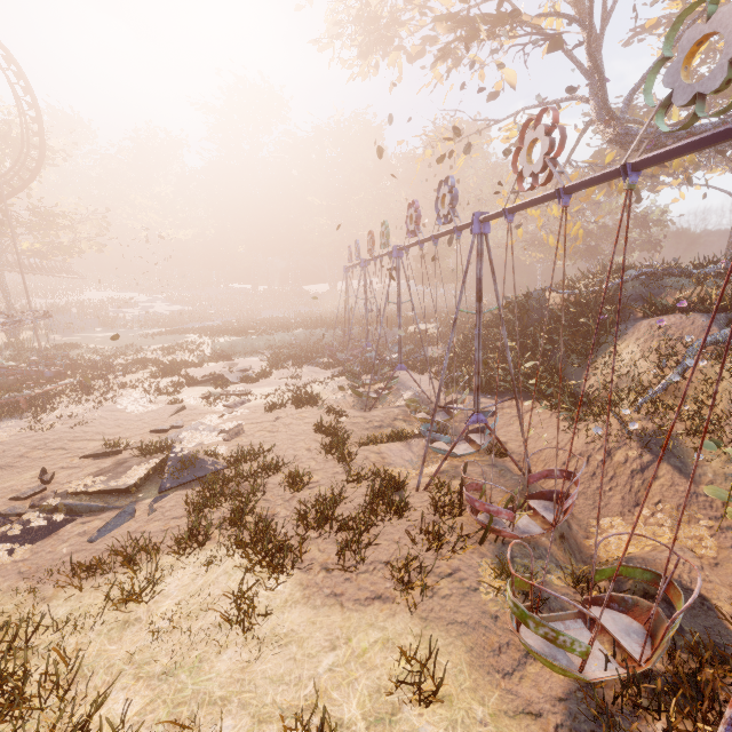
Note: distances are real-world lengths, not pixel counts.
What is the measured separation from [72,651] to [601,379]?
15315mm

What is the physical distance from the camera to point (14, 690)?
14.9 ft

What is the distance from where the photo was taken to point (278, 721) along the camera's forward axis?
4.23m

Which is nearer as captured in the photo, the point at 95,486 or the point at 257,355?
the point at 95,486

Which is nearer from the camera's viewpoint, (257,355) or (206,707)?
(206,707)

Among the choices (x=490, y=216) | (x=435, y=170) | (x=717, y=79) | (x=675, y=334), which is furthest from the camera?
(x=435, y=170)

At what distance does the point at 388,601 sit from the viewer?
578cm

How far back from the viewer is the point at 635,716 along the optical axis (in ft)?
13.6

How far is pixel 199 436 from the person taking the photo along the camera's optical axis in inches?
494

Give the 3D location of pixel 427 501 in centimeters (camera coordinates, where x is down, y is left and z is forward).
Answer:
(304, -137, 822)

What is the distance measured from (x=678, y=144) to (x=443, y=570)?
6553 mm

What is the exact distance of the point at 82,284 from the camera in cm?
6225

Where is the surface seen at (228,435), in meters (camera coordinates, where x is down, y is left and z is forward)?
(2.35, 4.68, 12.44)

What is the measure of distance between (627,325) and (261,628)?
49.5 ft

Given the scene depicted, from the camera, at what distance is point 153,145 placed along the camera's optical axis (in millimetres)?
60062

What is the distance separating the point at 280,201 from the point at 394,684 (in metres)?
70.5

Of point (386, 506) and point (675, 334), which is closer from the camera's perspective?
point (386, 506)

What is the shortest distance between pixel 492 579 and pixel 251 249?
72.5m

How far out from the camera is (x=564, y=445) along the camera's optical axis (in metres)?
10.6

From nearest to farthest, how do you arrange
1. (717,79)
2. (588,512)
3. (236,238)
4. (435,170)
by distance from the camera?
(717,79)
(588,512)
(435,170)
(236,238)

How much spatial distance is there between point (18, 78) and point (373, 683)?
128ft

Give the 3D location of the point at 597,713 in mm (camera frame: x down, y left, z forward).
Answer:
(4120, -2749, 4344)

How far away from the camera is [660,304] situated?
1357 cm
